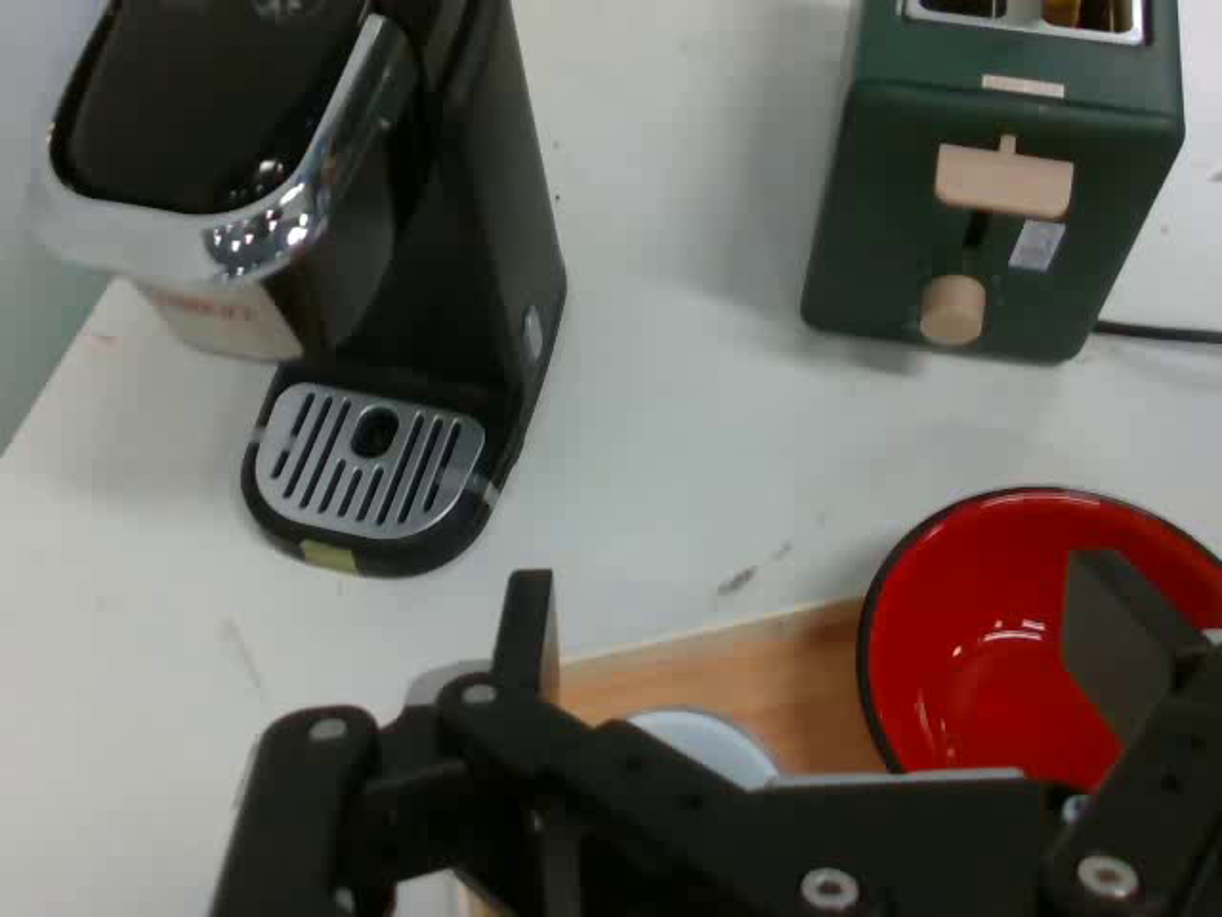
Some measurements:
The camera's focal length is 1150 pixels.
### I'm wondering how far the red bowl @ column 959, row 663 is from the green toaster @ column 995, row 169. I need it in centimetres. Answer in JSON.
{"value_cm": 19.6}

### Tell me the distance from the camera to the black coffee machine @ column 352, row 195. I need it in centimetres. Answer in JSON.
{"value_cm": 35.0}

